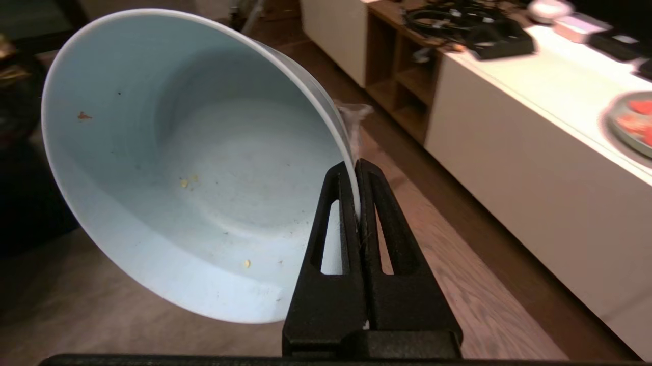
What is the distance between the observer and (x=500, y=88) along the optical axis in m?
0.67

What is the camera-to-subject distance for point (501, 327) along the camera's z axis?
0.75 m

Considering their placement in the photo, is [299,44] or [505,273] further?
[299,44]

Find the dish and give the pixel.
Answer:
(193, 167)

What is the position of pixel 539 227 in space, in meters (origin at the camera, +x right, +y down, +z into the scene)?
(0.456, 0.094, 0.703)

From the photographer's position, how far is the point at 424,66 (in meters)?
1.01

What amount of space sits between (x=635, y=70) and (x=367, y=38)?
70.9 cm

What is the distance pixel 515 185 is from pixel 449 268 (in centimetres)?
27.4

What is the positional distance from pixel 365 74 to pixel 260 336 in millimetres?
927

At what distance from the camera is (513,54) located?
742 millimetres

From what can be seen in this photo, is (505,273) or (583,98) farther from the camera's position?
(505,273)

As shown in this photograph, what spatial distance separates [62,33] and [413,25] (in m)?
2.03

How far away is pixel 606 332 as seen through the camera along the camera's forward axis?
2.396 feet

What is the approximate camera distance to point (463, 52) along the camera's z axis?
30.44 inches

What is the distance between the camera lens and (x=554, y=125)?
587 mm

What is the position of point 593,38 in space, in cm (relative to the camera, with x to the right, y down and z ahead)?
(61.0, -33.7, 74.6)

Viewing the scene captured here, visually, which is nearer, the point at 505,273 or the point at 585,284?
the point at 585,284

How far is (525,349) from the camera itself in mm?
720
